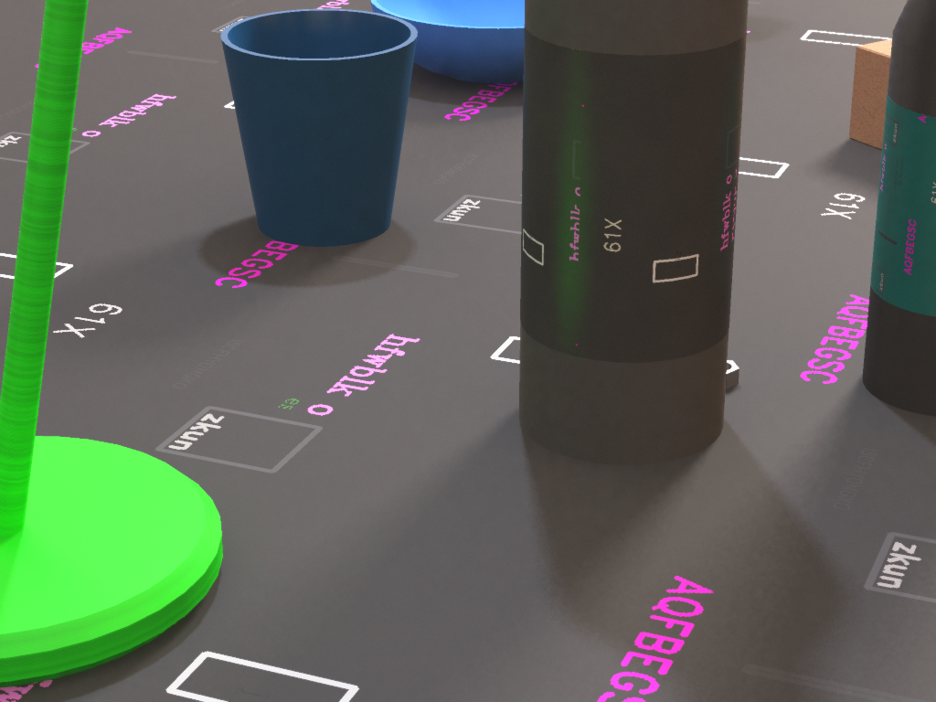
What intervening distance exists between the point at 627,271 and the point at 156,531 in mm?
182

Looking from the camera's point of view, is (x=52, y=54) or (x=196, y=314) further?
(x=196, y=314)

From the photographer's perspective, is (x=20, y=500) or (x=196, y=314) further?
(x=196, y=314)

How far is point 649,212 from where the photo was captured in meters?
0.696

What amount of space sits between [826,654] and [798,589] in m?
0.038

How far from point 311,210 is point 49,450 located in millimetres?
250

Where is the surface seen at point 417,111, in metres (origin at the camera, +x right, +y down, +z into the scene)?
(-0.028, -0.130, 1.119)

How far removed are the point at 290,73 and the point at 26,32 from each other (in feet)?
1.419

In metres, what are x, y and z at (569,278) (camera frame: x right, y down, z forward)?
(0.035, -0.025, 0.713)

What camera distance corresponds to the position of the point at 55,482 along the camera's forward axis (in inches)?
26.86

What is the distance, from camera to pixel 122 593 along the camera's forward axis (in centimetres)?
61.7

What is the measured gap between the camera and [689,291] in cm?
71.3

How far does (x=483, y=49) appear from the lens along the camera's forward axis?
1124mm

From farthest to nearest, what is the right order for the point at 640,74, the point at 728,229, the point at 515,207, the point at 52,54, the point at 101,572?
the point at 515,207 → the point at 728,229 → the point at 640,74 → the point at 101,572 → the point at 52,54

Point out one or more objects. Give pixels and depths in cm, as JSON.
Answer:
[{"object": "cup", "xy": [321, 119], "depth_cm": 89.8}]

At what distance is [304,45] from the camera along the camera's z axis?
96.4 cm

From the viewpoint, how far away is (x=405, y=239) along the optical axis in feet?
3.085

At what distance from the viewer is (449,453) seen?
74.2 cm
